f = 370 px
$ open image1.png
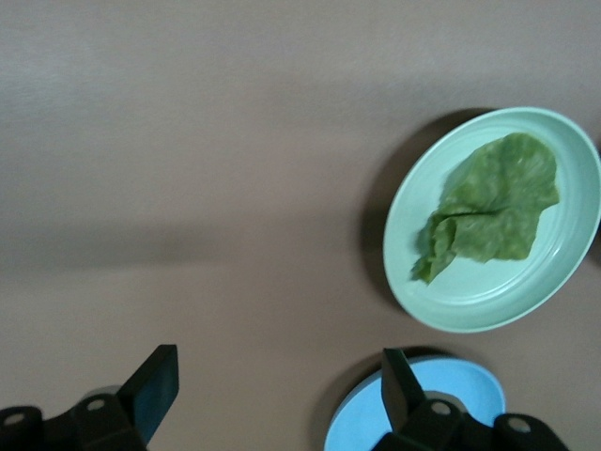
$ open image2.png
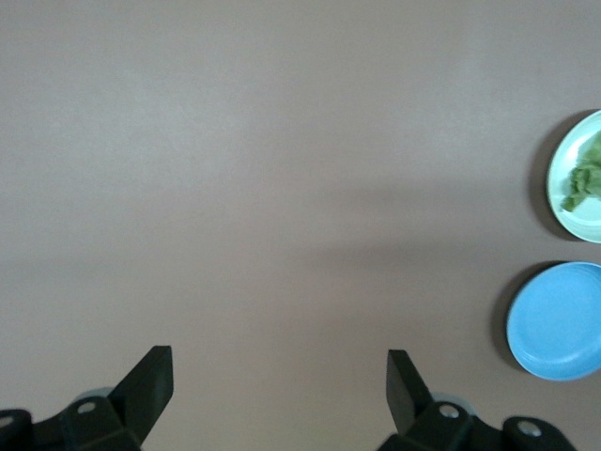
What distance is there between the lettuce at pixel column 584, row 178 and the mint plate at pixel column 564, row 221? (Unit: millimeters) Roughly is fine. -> It comes to 67mm.
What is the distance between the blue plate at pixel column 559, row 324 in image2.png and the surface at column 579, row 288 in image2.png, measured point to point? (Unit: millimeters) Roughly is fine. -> About 65mm, straight-line.
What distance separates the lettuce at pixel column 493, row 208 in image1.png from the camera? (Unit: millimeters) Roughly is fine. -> Around 306mm.
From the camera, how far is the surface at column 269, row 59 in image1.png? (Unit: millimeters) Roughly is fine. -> Maybe 250mm.
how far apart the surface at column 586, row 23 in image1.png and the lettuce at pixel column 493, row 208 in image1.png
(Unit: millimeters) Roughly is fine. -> Best guess: 154mm.
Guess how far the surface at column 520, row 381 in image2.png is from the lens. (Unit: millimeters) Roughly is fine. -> The camera is 605mm from the surface at column 520, row 381 in image2.png.
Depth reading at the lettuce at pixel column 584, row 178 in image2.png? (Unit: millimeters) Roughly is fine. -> 532mm from the camera.
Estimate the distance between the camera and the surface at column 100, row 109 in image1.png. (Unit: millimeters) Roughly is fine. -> I'd estimate 243mm.
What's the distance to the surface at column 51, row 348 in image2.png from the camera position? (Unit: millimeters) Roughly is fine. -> The depth is 549mm.
